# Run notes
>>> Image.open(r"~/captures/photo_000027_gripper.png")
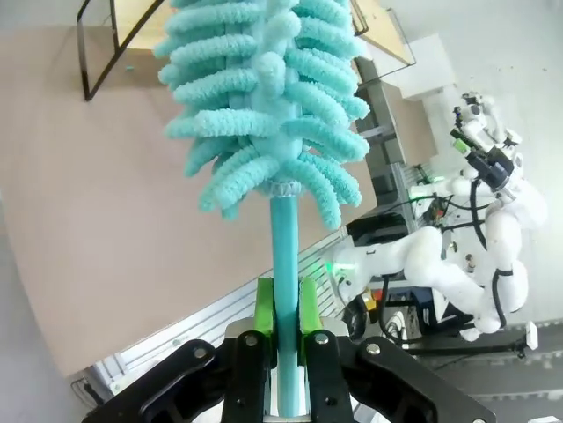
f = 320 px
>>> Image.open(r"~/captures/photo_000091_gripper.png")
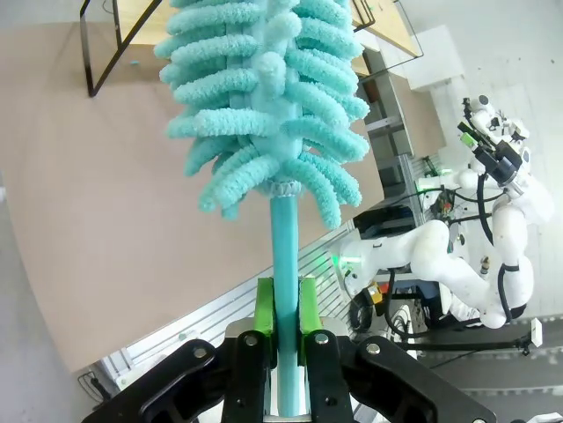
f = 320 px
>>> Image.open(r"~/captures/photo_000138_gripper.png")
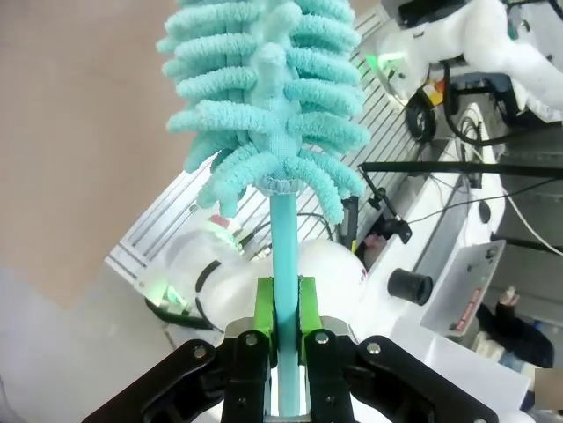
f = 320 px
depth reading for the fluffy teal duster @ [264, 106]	4 inches.
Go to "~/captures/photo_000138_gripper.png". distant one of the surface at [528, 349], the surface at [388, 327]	The surface at [528, 349].
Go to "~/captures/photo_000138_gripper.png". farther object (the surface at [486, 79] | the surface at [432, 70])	The surface at [486, 79].
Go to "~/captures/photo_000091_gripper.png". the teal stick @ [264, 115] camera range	4 inches.
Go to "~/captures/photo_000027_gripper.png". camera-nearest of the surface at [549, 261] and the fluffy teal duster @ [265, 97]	The fluffy teal duster @ [265, 97].
